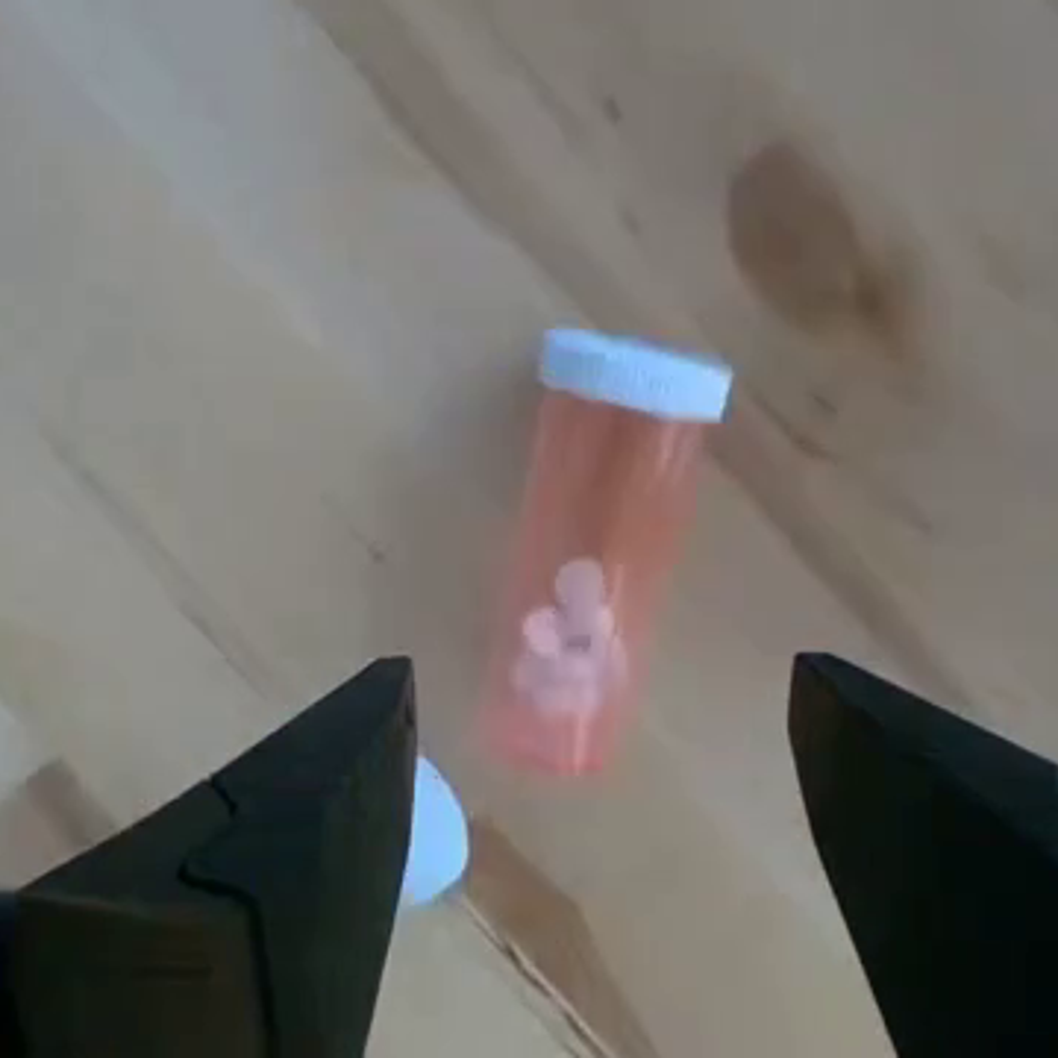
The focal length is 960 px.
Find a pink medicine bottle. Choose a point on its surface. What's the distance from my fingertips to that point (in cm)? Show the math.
Where the fingertips would meet: at (622, 695), depth ~ 10.9 cm
Pink medicine bottle: at (636, 398), depth ~ 12.8 cm
Forward = object depth - fingertip depth = 12.8 - 10.9 = 1.9 cm
Right of the fingertips ~ 0.4 cm
Down from the fingertips ~ -3.7 cm
Total distance = sqrt(forward**2 + right**2 + down**2) = sqrt(1.9**2 + 0.4**2 + (-3.7)**2) = 4.2 cm
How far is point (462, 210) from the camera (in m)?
0.145
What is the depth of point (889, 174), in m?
0.137
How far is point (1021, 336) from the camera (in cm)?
13.9
